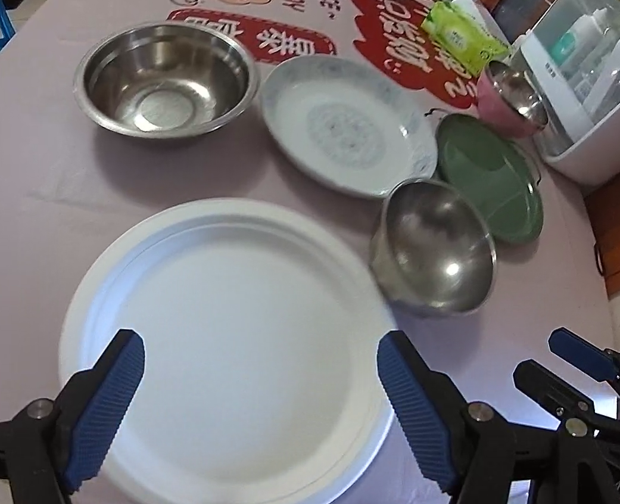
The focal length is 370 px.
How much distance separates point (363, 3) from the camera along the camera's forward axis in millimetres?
499

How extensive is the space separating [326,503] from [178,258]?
198mm

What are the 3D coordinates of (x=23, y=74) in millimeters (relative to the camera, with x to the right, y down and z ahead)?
(-290, -187, 259)

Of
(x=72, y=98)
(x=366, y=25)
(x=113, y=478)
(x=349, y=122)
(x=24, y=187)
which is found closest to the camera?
(x=113, y=478)

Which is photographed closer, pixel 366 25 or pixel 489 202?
pixel 489 202

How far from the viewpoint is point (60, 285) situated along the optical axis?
211 millimetres

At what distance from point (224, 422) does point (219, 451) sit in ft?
0.067

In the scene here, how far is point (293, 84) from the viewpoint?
33.9 centimetres

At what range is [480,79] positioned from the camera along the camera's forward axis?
0.428 metres

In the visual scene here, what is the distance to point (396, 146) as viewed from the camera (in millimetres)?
360

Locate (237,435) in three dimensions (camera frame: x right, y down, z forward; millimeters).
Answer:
(-44, 121, 216)

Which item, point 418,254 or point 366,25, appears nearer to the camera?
point 418,254

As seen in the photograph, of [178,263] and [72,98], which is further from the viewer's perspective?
[72,98]

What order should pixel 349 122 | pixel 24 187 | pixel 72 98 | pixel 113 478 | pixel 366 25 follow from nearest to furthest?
pixel 113 478 < pixel 24 187 < pixel 72 98 < pixel 349 122 < pixel 366 25

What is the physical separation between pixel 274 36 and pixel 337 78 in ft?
0.339

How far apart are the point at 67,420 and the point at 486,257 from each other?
11.73 inches

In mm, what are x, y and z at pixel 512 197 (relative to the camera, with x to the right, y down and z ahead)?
(250, -63, 397)

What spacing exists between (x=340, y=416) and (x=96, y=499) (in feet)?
0.586

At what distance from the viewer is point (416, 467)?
0.245 meters

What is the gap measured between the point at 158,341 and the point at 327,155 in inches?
8.39

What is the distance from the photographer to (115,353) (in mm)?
92

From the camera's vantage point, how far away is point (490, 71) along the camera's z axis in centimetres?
40.6

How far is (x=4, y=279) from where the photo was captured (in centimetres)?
19.5
